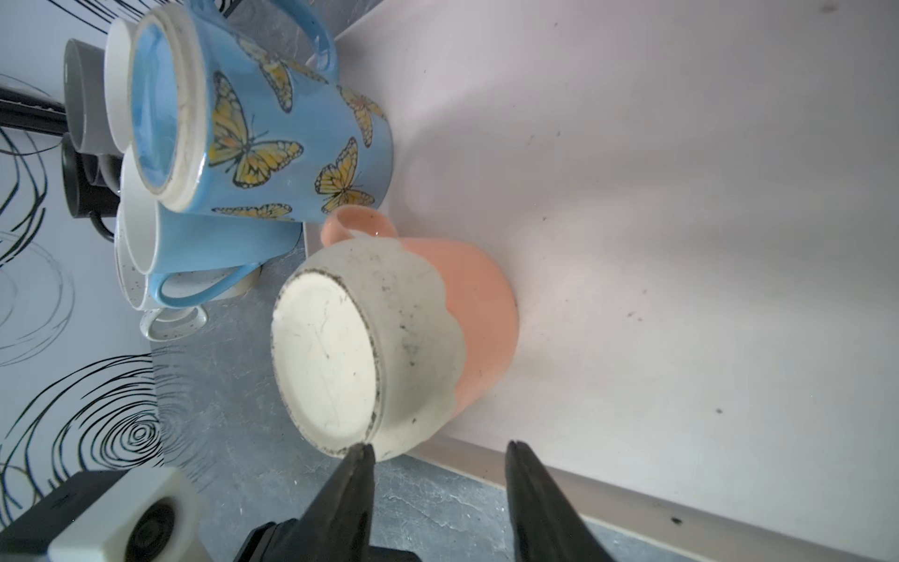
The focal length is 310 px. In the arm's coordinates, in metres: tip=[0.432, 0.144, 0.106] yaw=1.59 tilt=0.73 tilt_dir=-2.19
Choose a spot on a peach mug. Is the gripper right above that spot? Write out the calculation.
Peach mug: at (394, 319)
Spot straight below the gripper: (533, 371)
Gap right in the picture ≈ -0.023 m
Gap up in the picture ≈ 0.036 m
Picture right, in the arm's axes = (cos(yaw), sin(yaw)) = (cos(1.59), sin(1.59)) = (-0.019, 1.000)
Picture up, in the arm's axes = (-sin(yaw), cos(yaw)) = (-1.000, -0.019)
Move = gap right × picture right + gap up × picture up = -0.023 × (-0.019, 1.000) + 0.036 × (-1.000, -0.019) = (-0.036, -0.024) m
Goal = tip + move = (0.432, 0.144) + (-0.036, -0.024) = (0.396, 0.120) m
Distance to move = √((-0.036)² + (-0.024)²) = 0.043 m
Lined up (within 0.02 m)? 0.043 ≥ 0.02, so no
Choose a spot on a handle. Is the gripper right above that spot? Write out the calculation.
Handle: at (166, 332)
Spot straight below the gripper: (533, 371)
Gap right in the picture ≈ -0.337 m
Gap up in the picture ≈ -0.011 m (measured parallel to the ground, though from here the point appears above the landing spot)
Picture right, in the arm's axes = (cos(yaw), sin(yaw)) = (cos(1.59), sin(1.59)) = (-0.019, 1.000)
Picture up, in the arm's axes = (-sin(yaw), cos(yaw)) = (-1.000, -0.019)
Move = gap right × picture right + gap up × picture up = -0.337 × (-0.019, 1.000) + (-0.011) × (-1.000, -0.019) = (0.017, -0.337) m
Goal = tip + move = (0.432, 0.144) + (0.017, -0.337) = (0.449, -0.193) m
Distance to move = √(0.017² + (-0.337)²) = 0.337 m
Lined up (within 0.02 m)? 0.337 ≥ 0.02, so no
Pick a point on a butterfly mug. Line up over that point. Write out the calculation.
Butterfly mug: at (260, 141)
Spot straight below the gripper: (533, 371)
Gap right in the picture ≈ -0.097 m
Gap up in the picture ≈ 0.106 m
Picture right, in the arm's axes = (cos(yaw), sin(yaw)) = (cos(1.59), sin(1.59)) = (-0.019, 1.000)
Picture up, in the arm's axes = (-sin(yaw), cos(yaw)) = (-1.000, -0.019)
Move = gap right × picture right + gap up × picture up = -0.097 × (-0.019, 1.000) + 0.106 × (-1.000, -0.019) = (-0.104, -0.099) m
Goal = tip + move = (0.432, 0.144) + (-0.104, -0.099) = (0.328, 0.045) m
Distance to move = √((-0.104)² + (-0.099)²) = 0.144 m
Lined up already (within 0.02 m)? 0.144 ≥ 0.02, so no
